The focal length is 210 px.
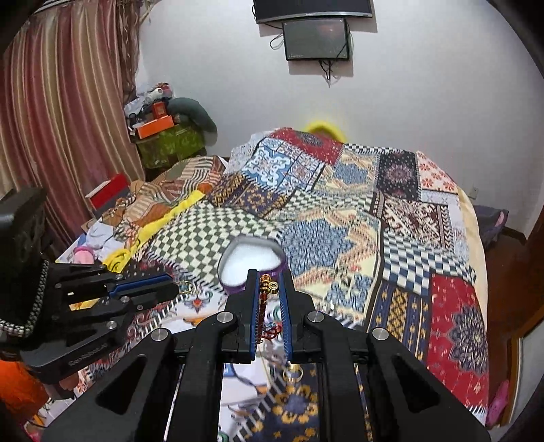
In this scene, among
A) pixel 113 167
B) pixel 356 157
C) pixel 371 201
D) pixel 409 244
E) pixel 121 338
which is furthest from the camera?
pixel 113 167

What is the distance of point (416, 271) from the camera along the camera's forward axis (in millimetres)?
243

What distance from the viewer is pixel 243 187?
54.9 cm

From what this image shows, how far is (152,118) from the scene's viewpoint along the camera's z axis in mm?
1281

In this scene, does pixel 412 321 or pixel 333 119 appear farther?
pixel 333 119

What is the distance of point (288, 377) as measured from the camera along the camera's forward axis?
0.161 m

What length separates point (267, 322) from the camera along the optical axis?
21.4 centimetres

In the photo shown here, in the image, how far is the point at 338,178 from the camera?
23.63 inches

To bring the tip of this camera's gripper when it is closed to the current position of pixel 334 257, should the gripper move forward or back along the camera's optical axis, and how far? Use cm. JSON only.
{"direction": "forward", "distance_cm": 16.8}

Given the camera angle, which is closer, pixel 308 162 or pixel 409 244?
pixel 409 244

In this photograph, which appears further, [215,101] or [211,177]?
[215,101]

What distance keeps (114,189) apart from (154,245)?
94.8cm

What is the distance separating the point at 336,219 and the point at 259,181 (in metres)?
0.265

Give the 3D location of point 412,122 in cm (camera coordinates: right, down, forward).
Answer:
(91.8, -63.6, 95.8)

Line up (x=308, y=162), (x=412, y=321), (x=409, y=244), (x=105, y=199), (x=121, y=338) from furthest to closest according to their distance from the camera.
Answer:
(x=105, y=199)
(x=308, y=162)
(x=409, y=244)
(x=412, y=321)
(x=121, y=338)

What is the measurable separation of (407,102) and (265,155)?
1058 mm

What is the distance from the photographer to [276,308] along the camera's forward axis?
9.00 inches

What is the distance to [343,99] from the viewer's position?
1.091 metres

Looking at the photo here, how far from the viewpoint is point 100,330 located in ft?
0.293

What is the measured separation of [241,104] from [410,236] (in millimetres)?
1492

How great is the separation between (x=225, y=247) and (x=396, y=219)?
34.9 cm

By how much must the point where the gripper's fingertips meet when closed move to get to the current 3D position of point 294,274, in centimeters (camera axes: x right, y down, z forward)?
(4.2, 3.5, 17.0)

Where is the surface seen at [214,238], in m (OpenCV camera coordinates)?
(-0.097, 0.026, 0.390)

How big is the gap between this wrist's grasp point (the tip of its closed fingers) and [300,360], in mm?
65

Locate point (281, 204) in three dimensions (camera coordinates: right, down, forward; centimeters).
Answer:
(3.9, -5.1, 51.6)

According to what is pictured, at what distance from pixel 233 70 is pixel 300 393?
67.73 inches

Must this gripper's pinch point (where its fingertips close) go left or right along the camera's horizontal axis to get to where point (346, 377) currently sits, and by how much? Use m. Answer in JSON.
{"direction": "right", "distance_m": 0.024}
